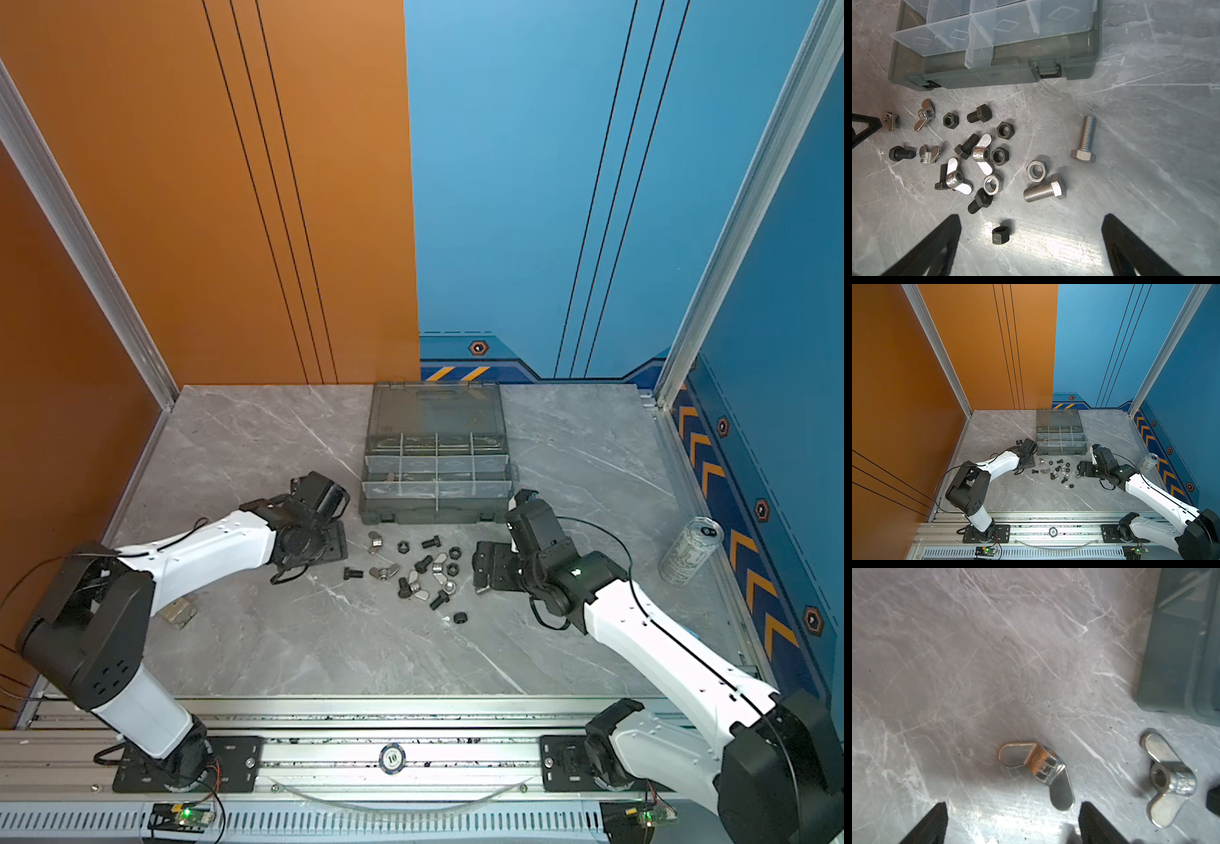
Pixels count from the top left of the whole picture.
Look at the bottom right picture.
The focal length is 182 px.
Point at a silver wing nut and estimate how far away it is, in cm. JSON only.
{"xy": [1039, 772], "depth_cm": 11.2}
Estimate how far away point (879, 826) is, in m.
0.12
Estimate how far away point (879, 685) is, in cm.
12.1
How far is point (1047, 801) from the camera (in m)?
0.13
